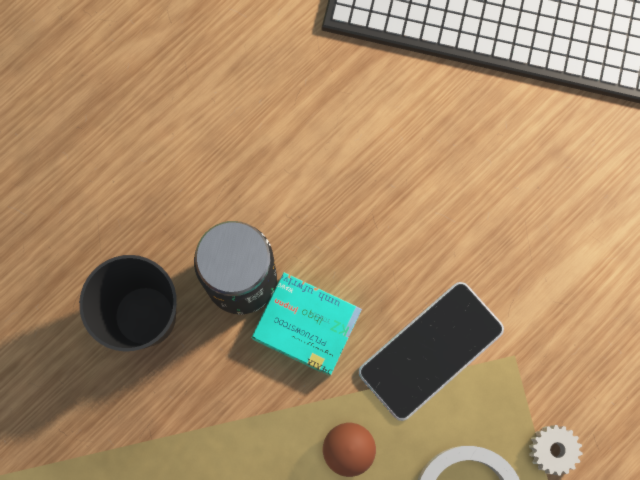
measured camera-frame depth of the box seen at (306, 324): 102.4 cm
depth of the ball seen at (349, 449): 97.6 cm
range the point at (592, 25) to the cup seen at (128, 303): 55.7 cm
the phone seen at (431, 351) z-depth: 103.7 cm
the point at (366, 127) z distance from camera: 109.1 cm
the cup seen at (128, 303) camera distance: 104.9 cm
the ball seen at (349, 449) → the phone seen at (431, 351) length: 13.3 cm
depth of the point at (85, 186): 107.5 cm
